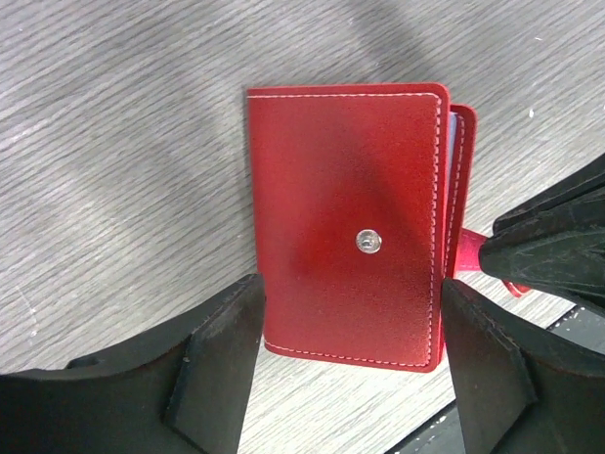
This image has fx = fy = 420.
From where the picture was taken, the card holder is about 14.0 cm away.
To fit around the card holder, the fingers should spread 7.5 cm.
